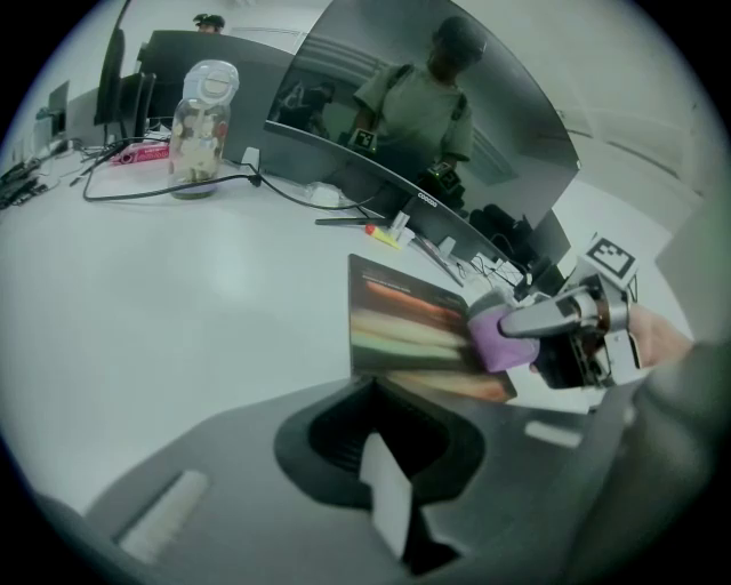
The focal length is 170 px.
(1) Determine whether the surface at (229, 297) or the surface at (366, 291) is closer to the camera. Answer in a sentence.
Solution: In the comparison between the surface at (229, 297) and the surface at (366, 291), the closer to the camera is the surface at (229, 297).
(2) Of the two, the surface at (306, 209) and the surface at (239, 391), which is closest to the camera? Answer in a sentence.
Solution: The surface at (306, 209) and the surface at (239, 391) differ in depth, and the closer of them is the surface at (239, 391).
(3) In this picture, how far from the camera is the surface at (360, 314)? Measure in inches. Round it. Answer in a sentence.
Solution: The range from the camera to the surface at (360, 314) is 6 inches.
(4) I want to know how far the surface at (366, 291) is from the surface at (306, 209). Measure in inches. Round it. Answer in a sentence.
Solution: The real-world distance between the surface at (366, 291) and the surface at (306, 209) is approximately 8 inches.
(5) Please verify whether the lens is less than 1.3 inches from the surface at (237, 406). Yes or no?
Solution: No
